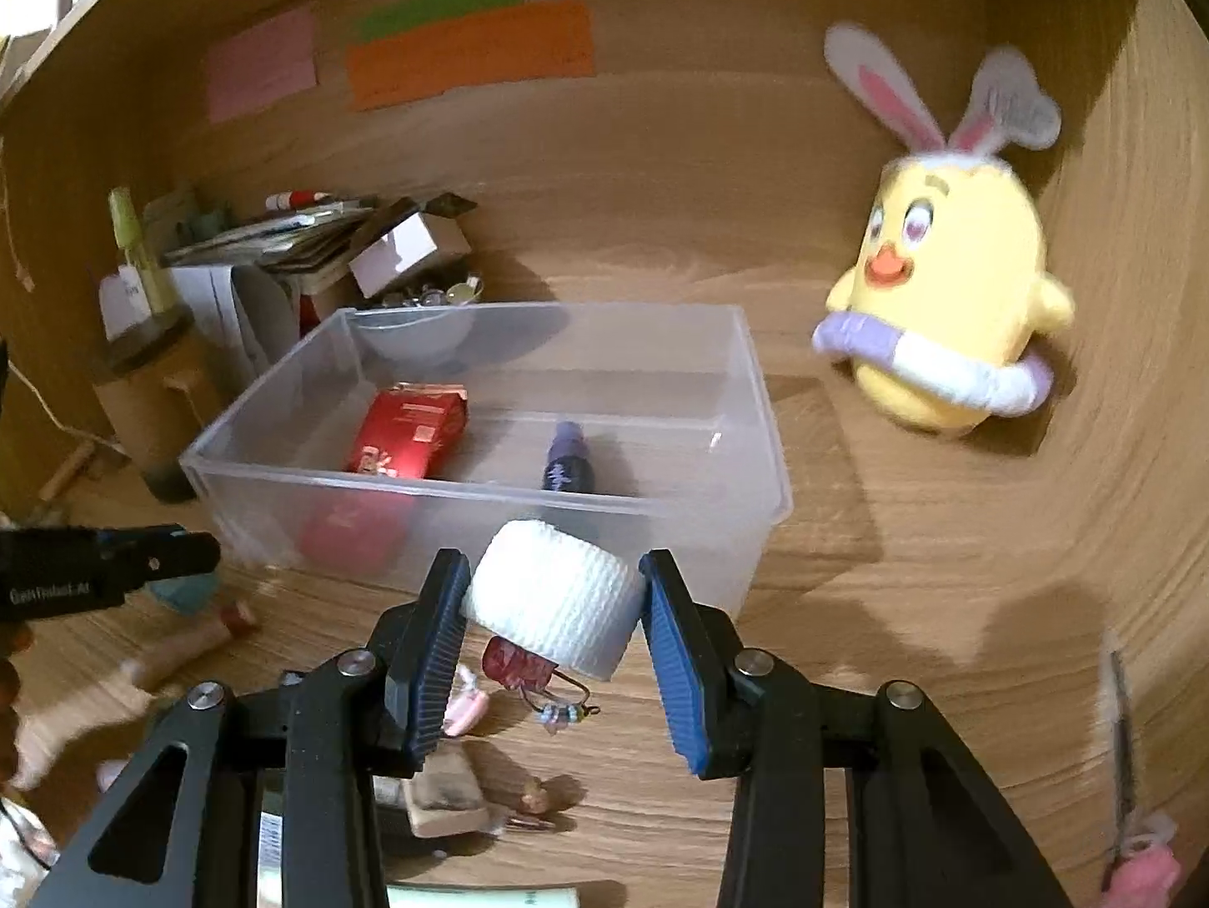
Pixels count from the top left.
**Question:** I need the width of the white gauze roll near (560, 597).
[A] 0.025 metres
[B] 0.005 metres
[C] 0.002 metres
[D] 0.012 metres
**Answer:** A

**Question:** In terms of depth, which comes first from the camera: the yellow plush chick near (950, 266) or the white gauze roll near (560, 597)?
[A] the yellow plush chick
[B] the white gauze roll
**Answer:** B

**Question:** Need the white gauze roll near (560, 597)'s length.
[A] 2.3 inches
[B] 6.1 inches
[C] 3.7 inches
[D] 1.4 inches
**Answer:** D

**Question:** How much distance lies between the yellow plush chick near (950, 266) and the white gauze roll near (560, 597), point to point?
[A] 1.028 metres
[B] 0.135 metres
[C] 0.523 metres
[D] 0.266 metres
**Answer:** D

